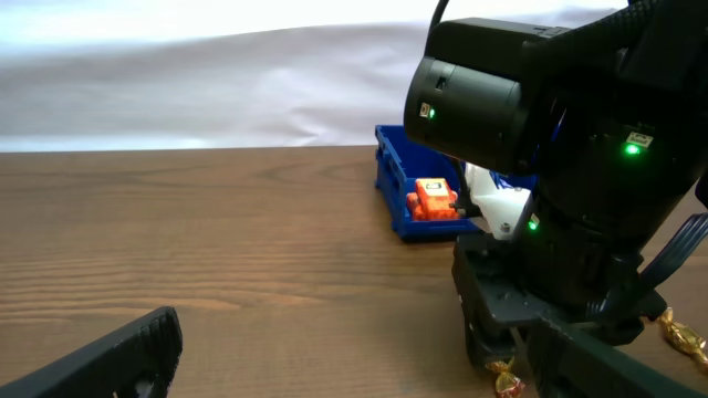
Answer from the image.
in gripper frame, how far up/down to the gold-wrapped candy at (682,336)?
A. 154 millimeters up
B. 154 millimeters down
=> B
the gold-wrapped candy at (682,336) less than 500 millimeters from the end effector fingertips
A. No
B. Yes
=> B
